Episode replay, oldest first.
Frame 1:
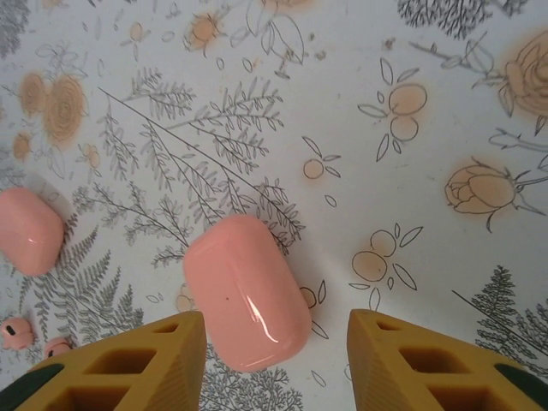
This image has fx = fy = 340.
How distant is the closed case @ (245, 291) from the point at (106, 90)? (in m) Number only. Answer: 0.152
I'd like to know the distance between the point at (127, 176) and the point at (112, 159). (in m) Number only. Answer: 0.017
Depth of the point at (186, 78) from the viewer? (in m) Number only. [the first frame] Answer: 0.167
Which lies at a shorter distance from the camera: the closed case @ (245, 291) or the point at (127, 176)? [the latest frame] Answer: closed case @ (245, 291)
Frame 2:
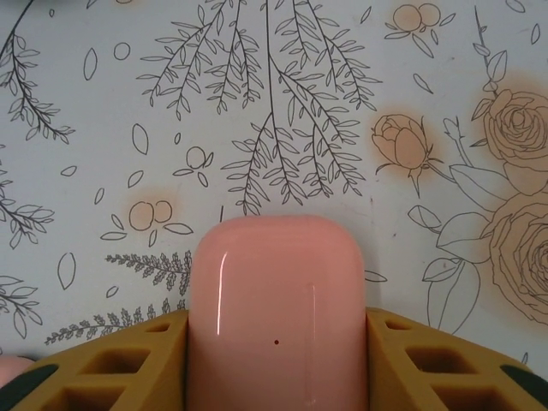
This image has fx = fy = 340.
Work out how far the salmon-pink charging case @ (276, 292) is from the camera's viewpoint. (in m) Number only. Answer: 0.080
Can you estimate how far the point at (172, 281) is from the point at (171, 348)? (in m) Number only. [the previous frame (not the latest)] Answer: 0.106
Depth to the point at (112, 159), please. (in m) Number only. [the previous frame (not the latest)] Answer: 0.195
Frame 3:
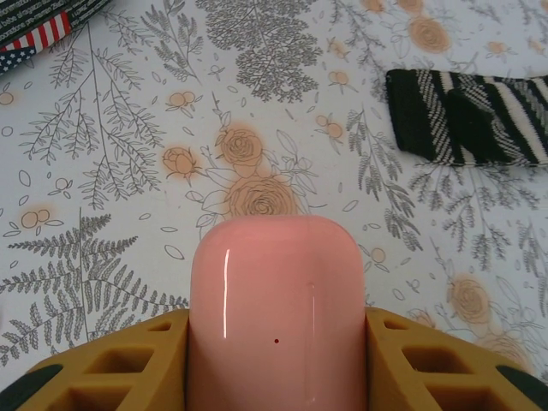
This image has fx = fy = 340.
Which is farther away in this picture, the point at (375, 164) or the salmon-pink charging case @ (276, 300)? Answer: point at (375, 164)
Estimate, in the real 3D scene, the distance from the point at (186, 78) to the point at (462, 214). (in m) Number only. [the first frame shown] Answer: 0.137
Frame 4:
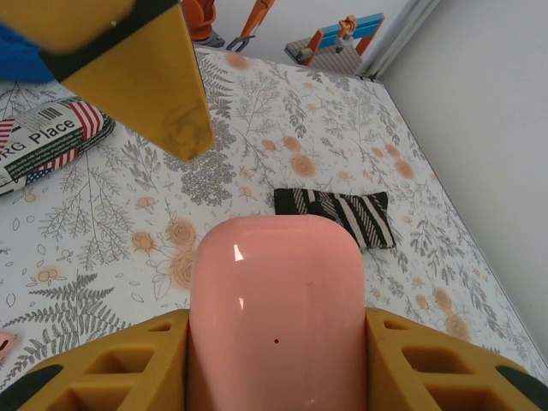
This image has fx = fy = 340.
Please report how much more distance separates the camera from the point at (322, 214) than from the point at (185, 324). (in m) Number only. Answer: 0.344
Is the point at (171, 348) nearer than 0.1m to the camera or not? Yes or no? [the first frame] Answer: yes
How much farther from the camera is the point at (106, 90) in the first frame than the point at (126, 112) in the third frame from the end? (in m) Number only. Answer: 0.089
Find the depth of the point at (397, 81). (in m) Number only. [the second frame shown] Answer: 0.110
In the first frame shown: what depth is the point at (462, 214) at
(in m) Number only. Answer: 0.110
